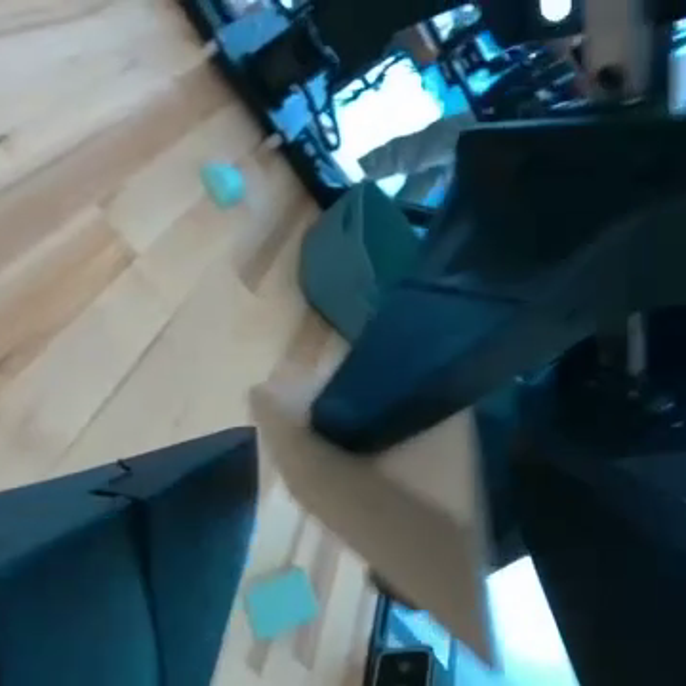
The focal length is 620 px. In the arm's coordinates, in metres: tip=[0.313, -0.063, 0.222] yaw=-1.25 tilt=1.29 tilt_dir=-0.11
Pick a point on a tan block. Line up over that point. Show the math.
Tan block: pixel (361, 467)
Spot straight below the gripper: (385, 457)
Error right in the picture ≈ -0.013 m
Error up in the picture ≈ -0.009 m
Picture right, in the arm's axes = (cos(yaw), sin(yaw)) = (cos(-1.25), sin(-1.25)) = (0.315, -0.949)
Picture up, in the arm's axes = (-sin(yaw), cos(yaw)) = (0.949, 0.315)
Move = error right × picture right + error up × picture up = -0.013 × (0.315, -0.949) + (-0.009) × (0.949, 0.315) = (-0.013, 0.010) m
New position = tip + move = (0.313, -0.063) + (-0.013, 0.010) = (0.300, -0.053) m
Distance to move = √((-0.013)² + 0.010²) = 0.016 m
Lined up already (within 0.02 m)? 0.016 < 0.02, so yes
